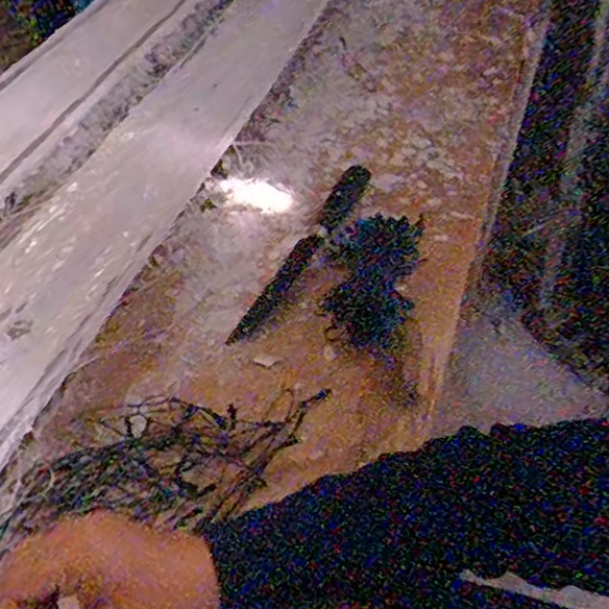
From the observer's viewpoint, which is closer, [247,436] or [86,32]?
[247,436]

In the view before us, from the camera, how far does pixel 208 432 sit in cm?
47.1

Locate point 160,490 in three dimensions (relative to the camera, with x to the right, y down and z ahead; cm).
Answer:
(-10.8, 13.9, 44.5)

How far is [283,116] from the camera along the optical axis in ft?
2.531

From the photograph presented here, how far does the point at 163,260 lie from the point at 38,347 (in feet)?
0.537

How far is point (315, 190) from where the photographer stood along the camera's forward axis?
67.1cm

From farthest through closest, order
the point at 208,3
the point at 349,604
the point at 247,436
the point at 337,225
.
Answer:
the point at 208,3 → the point at 337,225 → the point at 247,436 → the point at 349,604

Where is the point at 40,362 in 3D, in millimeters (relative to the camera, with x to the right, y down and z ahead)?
(-213, 47, 479)

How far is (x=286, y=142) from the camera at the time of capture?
2.396ft

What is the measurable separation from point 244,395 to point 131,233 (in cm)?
19.9

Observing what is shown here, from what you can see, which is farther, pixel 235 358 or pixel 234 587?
pixel 235 358

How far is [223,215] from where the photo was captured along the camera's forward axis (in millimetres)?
645

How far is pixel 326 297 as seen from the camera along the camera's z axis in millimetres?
549

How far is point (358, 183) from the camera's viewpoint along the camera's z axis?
655 millimetres

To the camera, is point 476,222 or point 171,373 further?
point 476,222

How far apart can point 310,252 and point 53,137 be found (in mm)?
326

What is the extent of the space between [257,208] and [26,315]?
10.50 inches

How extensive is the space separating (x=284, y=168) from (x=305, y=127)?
0.300 feet

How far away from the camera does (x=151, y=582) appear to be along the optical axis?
405 millimetres

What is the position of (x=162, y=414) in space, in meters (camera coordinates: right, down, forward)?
(-0.116, 0.090, 0.485)

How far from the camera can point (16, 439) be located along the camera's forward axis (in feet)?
1.423

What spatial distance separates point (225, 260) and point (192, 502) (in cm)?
26.0

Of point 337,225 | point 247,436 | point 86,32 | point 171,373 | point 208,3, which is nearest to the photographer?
point 247,436
